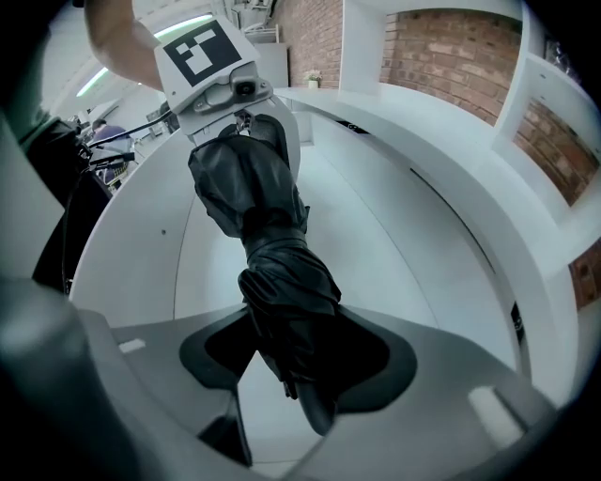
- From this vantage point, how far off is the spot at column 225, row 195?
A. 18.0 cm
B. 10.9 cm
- B
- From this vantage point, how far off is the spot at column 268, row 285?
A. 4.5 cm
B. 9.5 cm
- B
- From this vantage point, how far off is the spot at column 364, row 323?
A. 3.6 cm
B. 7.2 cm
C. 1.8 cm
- B
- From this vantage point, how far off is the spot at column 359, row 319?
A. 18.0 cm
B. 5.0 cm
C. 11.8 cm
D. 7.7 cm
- D
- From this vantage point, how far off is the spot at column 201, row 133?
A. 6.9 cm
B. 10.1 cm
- B
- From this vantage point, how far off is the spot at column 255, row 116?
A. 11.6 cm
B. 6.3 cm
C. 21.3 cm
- A
